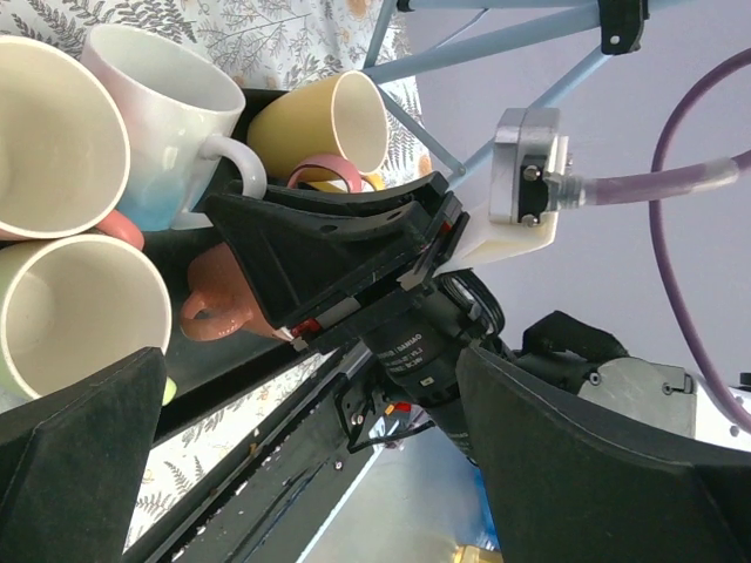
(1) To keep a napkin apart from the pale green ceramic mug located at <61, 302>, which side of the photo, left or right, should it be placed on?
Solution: right
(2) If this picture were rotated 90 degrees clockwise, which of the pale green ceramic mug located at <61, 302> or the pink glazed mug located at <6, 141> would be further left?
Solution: the pale green ceramic mug
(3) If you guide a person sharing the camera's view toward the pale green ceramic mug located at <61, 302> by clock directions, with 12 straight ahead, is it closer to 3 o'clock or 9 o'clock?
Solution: 9 o'clock
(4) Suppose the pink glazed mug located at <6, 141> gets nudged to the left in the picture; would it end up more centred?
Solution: no
